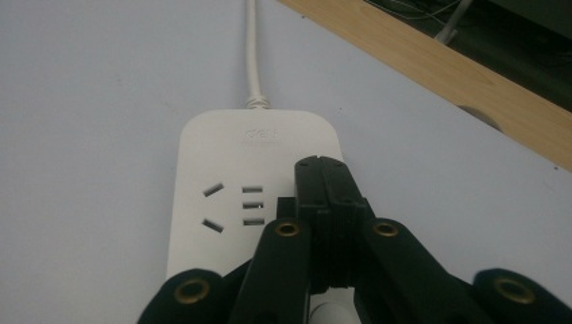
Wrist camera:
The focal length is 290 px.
**I want to know how far the spot at 387,192 is from the camera.
[A] 6.1 in [B] 13.0 in [C] 1.4 in [D] 2.9 in**
A

**Measured from the camera, is the spot at 219,128 farther than the spot at 451,62?
[A] No [B] Yes**
A

**Check: the spot at 208,164 nearer than 10 in to camera?
[A] No [B] Yes**
B

**Depth reading at the spot at 359,141?
[A] 3.5 in [B] 6.7 in**
B

**What's the depth to the spot at 118,16?
[A] 7.8 in [B] 5.1 in**
A

**What distance is the spot at 312,146 from the camera at?
[A] 2.3 in [B] 10.7 in [C] 4.9 in**
C

**Measure the spot at 219,128 to the spot at 118,16, straight line.
[A] 8.4 in [B] 18.9 in [C] 5.6 in [D] 12.6 in**
C

**What is the direct line distance between the spot at 208,164 and the spot at 451,62?
[A] 9.5 in [B] 4.8 in**
A

